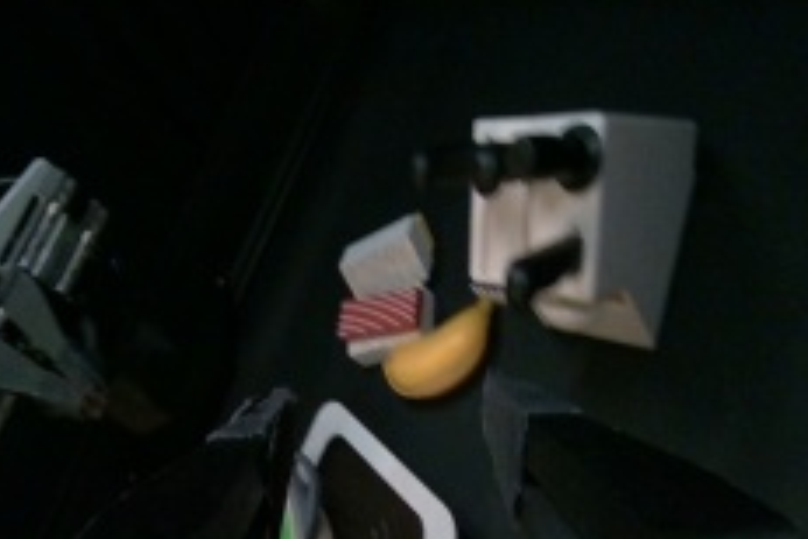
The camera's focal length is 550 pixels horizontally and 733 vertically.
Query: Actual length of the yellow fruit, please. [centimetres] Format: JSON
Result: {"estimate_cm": 8.0}
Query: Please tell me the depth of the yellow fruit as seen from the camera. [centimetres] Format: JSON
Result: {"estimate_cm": 40.2}
